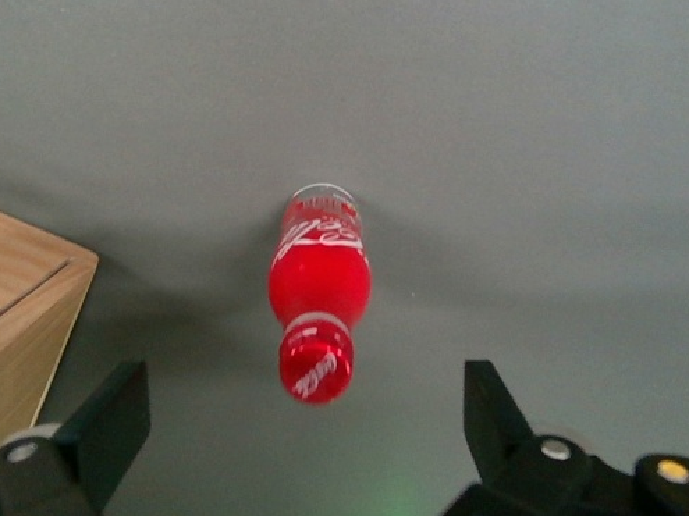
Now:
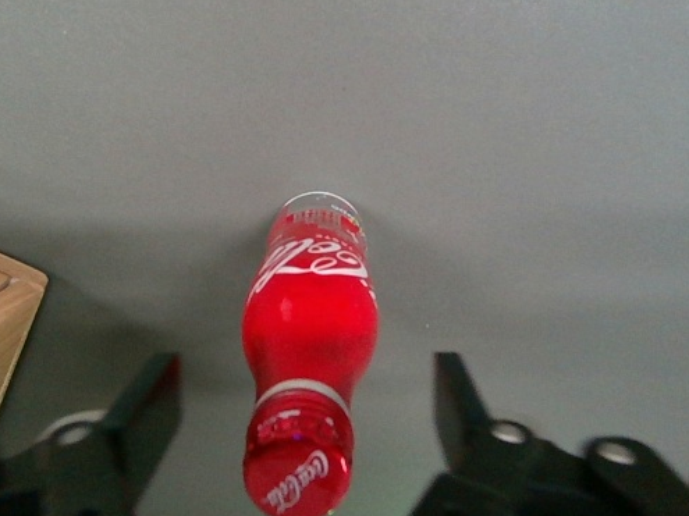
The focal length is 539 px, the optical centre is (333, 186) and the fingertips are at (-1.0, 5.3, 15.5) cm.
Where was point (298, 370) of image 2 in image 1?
[313, 307]
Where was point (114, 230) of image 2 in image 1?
[152, 217]
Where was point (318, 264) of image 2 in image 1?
[325, 237]
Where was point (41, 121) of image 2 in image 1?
[92, 128]
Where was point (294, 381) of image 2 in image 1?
[311, 313]
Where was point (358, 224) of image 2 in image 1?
[355, 210]
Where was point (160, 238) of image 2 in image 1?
[192, 223]
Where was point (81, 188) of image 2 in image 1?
[125, 182]
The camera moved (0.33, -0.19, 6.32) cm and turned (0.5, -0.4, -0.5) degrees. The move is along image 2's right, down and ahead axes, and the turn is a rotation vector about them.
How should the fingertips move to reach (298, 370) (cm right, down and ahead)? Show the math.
Same point in image 1: (313, 307)
Lens distortion: small
Without the rotation = (313, 307) rotated by (-0.5, 0.4, 0.5) degrees = (316, 312)
Parallax in y = 312 − 370 = -58 px
Pixels from centre = 312 − 186 = 126 px
Depth = (focal length × move down − pixels from centre × move ahead) / parallax = (539 × (-0.19) − 126 × 6.32) / (-58) = (-102.41 − 796.32) / (-58) = -898.73 / (-58) = 15.5 cm
Right of the camera = (x − centre x) × depth / focal length = (298 − 333) × 15.5 / 539 = -1.0 cm
Down from the camera = (y − centre y) × depth / focal length = (370 − 186) × 15.5 / 539 = 5.3 cm
From the fingertips = (right, down, depth) − fingertips = (-1.0, 5.3, 15.5) − (-1.0, 5.3, 15.5) = (0.0, 0.0, 0.0) cm
Is that point where the fingertips would close? yes
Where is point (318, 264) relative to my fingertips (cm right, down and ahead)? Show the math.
Same point in image 1: (325, 237)
Lens distortion: small
Without the rotation = (325, 237) rotated by (-0.5, 0.4, 0.5) degrees = (328, 242)
Parallax in y = 242 − 264 = -22 px
Pixels from centre = 242 − 186 = 56 px
Depth = (focal length × move down − pixels from centre × move ahead) / parallax = (539 × (-0.19) − 56 × 6.32) / (-22) = (-102.41 − 353.92) / (-22) = -456.33 / (-22) = 20.7 cm
Right of the camera = (x − centre x) × depth / focal length = (318 − 333) × 20.7 / 539 = -0.6 cm
Down from the camera = (y − centre y) × depth / focal length = (264 − 186) × 20.7 / 539 = 3.0 cm
From the fingertips = (right, down, depth) − fingertips = (-0.6, 3.0, 20.7) − (-1.0, 5.3, 15.5) = (0.4, -2.3, 5.2) cm
Is that point where the fingertips would close? no
